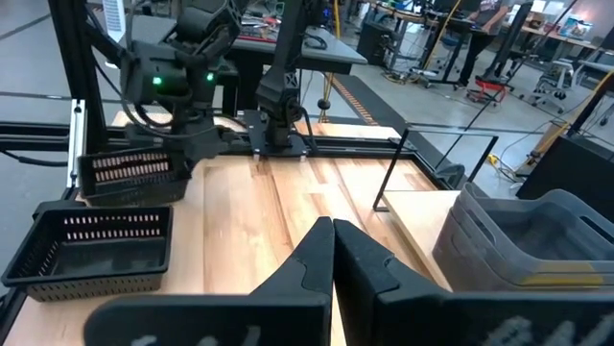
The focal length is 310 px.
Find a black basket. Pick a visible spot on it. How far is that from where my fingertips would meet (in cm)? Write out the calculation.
Where the fingertips would meet: pixel (334, 227), depth ≈ 10.9 cm
Black basket: pixel (94, 250), depth ≈ 42.2 cm
Forward = object depth − fingertip depth = 42.2 − 10.9 = 31.3 cm
Right of the fingertips ≈ -29.9 cm
Down from the fingertips ≈ 8.5 cm
Distance = √(forward² + right² + down²) = √(31.3² + (-29.9)² + 8.5²) = 44.1 cm
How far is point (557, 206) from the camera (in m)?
0.464
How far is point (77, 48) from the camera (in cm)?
49.3
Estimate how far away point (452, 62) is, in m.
4.543
